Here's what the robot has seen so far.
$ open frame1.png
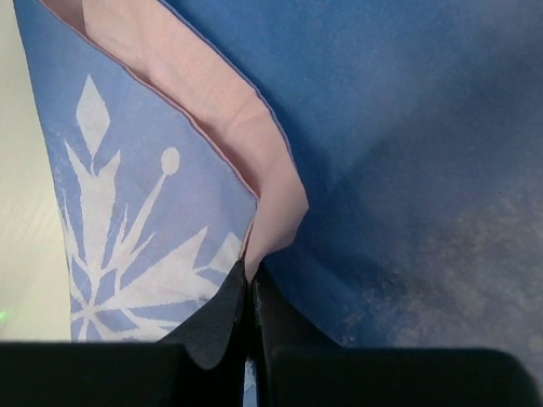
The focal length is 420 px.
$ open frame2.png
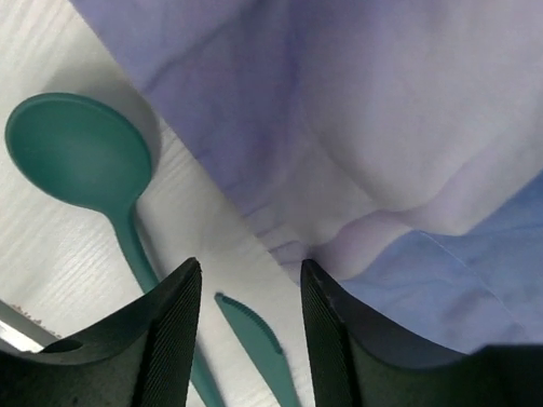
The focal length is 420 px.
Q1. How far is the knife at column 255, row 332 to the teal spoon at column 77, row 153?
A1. approx. 0.095 metres

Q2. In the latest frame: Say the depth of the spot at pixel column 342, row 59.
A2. approx. 0.105 metres

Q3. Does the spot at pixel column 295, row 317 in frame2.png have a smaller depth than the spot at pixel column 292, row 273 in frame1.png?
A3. nope

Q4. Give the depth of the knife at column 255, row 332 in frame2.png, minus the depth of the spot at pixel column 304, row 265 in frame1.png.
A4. 0.042 metres

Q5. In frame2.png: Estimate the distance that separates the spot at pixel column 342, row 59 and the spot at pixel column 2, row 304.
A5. approx. 0.165 metres

